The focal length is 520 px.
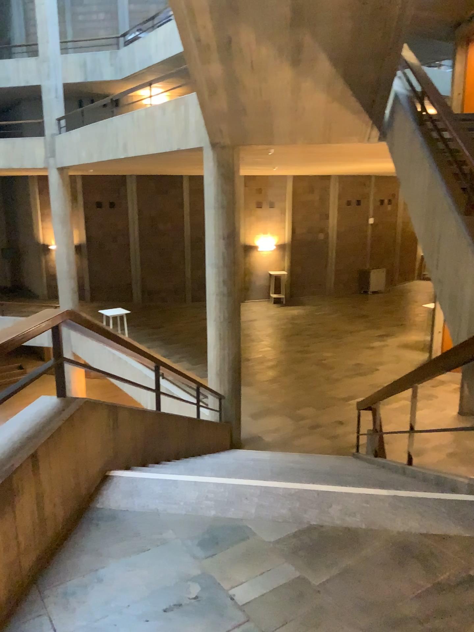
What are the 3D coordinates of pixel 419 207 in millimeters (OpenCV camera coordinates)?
(1511, -836, 4309)

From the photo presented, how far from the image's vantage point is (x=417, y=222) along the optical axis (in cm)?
433

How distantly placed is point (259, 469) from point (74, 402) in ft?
5.37

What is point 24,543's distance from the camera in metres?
1.99

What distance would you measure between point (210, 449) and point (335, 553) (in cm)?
262

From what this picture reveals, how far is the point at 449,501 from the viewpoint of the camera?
2.60 m

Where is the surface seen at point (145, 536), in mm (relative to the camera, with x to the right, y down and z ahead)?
(-401, 1006, 2326)

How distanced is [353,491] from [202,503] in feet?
2.55

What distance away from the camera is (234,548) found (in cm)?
225

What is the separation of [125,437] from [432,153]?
133 inches

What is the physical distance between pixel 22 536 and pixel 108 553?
0.40 meters

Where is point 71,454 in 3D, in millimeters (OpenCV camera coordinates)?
(-760, 671, 2422)

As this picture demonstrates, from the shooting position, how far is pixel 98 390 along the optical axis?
3188 millimetres

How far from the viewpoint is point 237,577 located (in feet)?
6.80

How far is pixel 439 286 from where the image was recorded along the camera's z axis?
14.3ft

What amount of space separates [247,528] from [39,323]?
4.35 feet

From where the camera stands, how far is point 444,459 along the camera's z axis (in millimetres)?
3326

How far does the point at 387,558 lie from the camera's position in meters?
2.19
